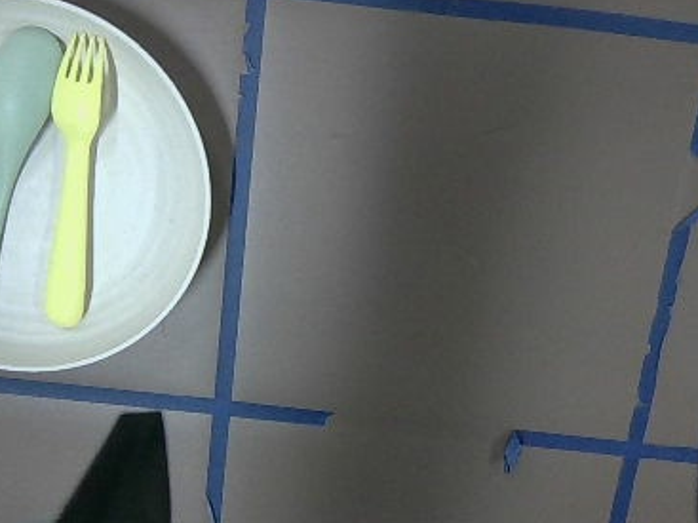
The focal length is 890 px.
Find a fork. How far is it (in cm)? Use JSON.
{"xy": [82, 65], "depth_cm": 44.0}
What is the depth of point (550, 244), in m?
0.48
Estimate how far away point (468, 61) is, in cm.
45.6
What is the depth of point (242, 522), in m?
0.53
